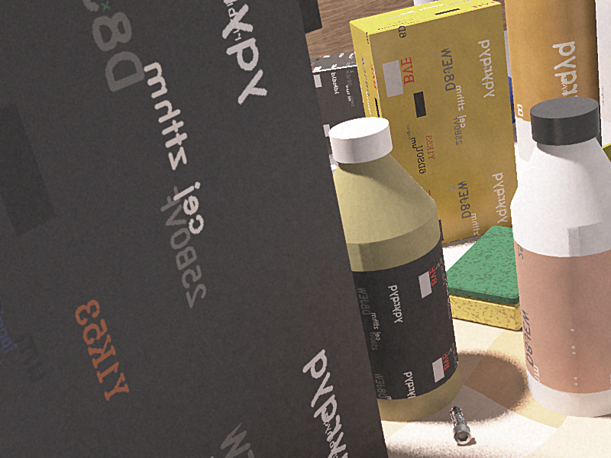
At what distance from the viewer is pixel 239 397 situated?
0.30 m

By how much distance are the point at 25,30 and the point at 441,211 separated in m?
0.42

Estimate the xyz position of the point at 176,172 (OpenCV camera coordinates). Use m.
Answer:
(-0.043, -0.019, 0.262)

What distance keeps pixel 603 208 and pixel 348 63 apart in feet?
1.55

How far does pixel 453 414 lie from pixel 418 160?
0.22m

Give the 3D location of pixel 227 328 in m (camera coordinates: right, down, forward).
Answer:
(-0.029, 0.037, 0.290)

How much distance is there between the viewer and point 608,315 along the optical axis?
14.76 inches

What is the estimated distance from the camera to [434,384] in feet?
1.37

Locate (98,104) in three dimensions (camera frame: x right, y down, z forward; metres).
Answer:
(-0.062, -0.037, 0.235)

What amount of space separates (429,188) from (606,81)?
0.622ft

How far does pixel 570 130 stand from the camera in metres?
0.35

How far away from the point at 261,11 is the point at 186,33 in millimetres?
38

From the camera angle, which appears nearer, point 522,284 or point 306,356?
point 306,356

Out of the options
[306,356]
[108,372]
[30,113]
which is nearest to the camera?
[30,113]

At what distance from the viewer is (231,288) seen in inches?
11.39

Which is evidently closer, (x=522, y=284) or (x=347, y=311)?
(x=347, y=311)

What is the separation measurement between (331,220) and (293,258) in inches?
1.10

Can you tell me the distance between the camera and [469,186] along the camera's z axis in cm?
58.6

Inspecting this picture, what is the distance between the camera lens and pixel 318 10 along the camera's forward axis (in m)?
0.99

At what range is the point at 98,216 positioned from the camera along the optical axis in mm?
239

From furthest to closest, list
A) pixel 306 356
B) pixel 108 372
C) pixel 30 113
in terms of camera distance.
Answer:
1. pixel 306 356
2. pixel 108 372
3. pixel 30 113

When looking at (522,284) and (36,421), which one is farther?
(522,284)

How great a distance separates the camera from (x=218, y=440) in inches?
11.53
